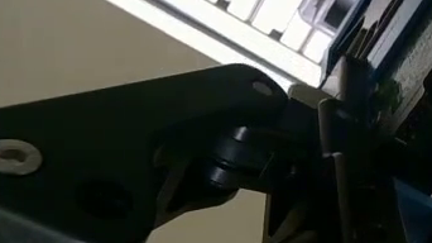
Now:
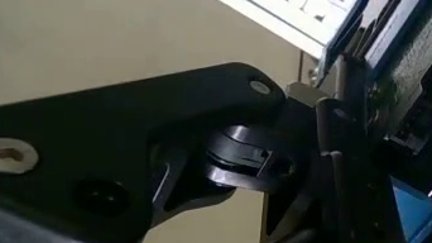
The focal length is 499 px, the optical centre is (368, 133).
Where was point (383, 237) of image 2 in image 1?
on the gripper
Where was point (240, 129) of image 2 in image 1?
moved
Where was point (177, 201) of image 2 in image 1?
on the gripper
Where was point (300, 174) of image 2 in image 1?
on the gripper
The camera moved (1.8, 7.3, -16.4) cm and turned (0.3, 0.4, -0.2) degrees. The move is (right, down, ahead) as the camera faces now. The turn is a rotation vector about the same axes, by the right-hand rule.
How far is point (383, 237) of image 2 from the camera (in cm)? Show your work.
In image 1: it moves with the camera, so can't triangulate
Estimated depth ≈ 8.2 cm
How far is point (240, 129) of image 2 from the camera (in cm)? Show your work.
In image 1: it moved, so can't triangulate
Estimated depth ≈ 9.8 cm
